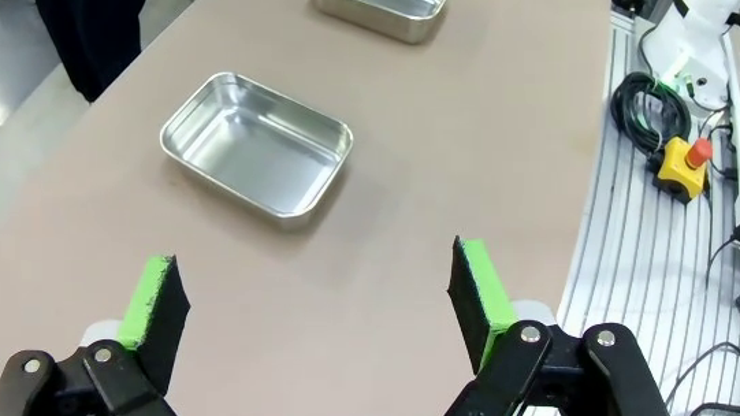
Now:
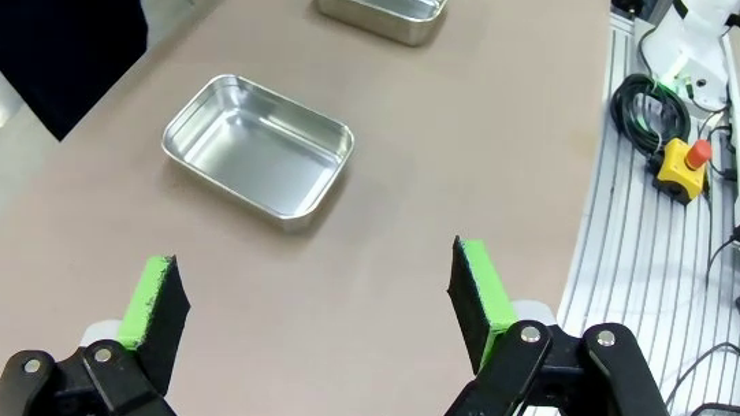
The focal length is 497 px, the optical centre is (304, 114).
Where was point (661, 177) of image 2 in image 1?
[661, 176]
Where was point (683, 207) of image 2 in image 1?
[683, 206]
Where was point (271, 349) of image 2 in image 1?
[270, 348]
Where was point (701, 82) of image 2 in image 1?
[701, 81]
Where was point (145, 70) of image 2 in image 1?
[144, 67]
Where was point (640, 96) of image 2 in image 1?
[641, 95]
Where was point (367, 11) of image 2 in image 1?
[366, 9]
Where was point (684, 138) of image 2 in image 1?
[685, 137]
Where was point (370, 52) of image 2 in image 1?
[369, 50]
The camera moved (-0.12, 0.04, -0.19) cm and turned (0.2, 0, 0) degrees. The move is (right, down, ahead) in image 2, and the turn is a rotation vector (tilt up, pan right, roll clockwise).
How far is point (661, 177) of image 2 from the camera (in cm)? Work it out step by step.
Match in image 1: (661, 176)
Lens distortion: too large to triangulate
Depth ≈ 64.0 cm
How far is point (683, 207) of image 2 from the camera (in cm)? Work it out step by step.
Match in image 1: (683, 206)
Lens distortion: too large to triangulate
Depth ≈ 63.4 cm
